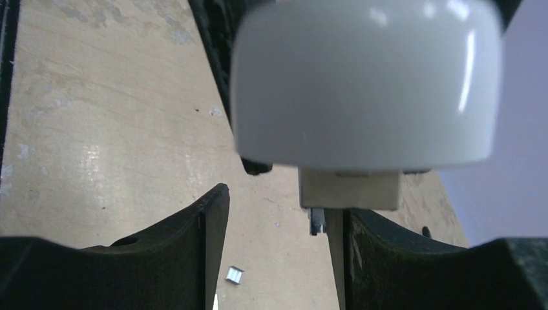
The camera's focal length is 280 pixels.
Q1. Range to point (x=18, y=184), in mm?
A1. 202 millimeters

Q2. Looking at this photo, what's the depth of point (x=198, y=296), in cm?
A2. 9.2 centimeters

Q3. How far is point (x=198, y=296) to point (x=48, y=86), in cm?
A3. 25.3 centimeters

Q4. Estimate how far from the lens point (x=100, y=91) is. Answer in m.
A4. 0.265 meters

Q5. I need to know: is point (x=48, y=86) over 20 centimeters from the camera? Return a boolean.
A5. true

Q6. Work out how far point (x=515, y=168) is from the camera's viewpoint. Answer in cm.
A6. 54.0 centimeters

